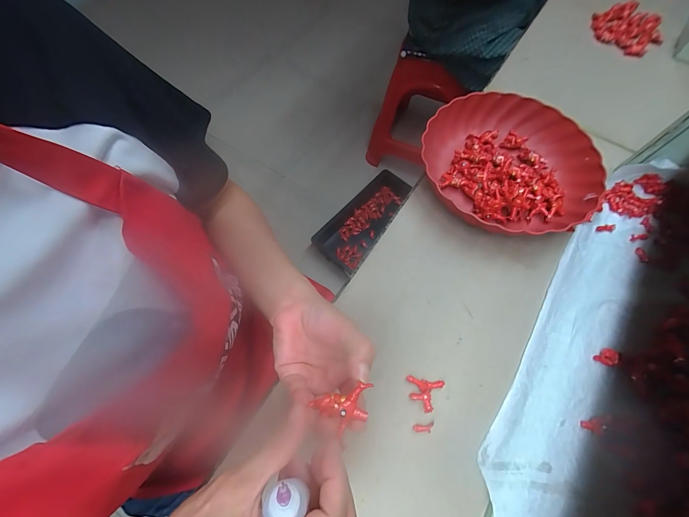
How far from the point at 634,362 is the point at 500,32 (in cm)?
77.7

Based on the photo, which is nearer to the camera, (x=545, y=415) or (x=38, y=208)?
(x=38, y=208)

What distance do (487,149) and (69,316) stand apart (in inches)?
20.39

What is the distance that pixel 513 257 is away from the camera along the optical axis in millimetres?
402

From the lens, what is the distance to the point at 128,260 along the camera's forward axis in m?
0.188

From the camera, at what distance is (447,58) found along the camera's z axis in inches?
31.72

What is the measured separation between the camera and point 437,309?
379 mm

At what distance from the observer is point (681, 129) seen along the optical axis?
1.208 feet

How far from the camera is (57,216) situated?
15.3 cm

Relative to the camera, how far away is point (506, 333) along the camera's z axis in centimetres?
36.5

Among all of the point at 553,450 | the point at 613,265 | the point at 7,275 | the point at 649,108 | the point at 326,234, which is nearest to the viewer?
the point at 7,275

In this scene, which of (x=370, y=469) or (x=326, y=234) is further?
(x=326, y=234)

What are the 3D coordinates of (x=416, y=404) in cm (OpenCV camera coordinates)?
(8.1, 16.3, 33.5)

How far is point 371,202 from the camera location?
1234 millimetres

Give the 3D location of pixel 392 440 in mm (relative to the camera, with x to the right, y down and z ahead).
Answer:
(52, 196, 324)

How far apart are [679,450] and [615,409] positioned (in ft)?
0.175

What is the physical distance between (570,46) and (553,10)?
0.310 feet

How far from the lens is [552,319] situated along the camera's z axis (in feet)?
1.187

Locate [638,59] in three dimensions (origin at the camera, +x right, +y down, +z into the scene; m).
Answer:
(0.542, -0.366, 0.554)

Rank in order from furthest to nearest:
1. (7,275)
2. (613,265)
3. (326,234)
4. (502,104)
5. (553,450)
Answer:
(326,234)
(502,104)
(613,265)
(553,450)
(7,275)

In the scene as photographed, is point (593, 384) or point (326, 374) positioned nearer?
point (326, 374)

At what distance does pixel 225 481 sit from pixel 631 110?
0.854m

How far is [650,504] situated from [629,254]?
0.892 feet
